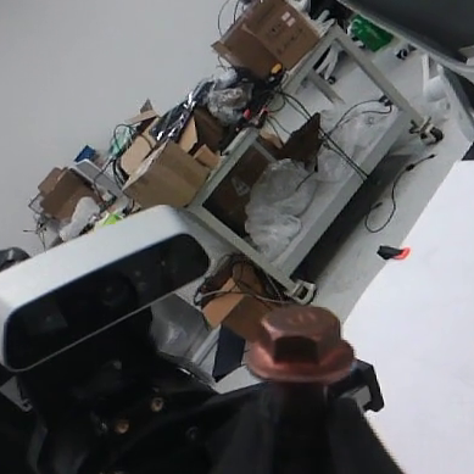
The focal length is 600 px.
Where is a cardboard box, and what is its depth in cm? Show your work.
Pixel: (62, 188)
Edge pixels: (41, 205), (84, 180)
Size in pixels = √((84 − 41)² + (205 − 180)²) = 50 px
True size ≈ 32.5 cm
Depth = focal length × true size ÷ size in pixels = 600 × 32.5 ÷ 50 = 390.0 cm
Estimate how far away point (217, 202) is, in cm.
320.4
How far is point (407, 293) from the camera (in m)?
0.76
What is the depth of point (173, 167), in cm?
272.6
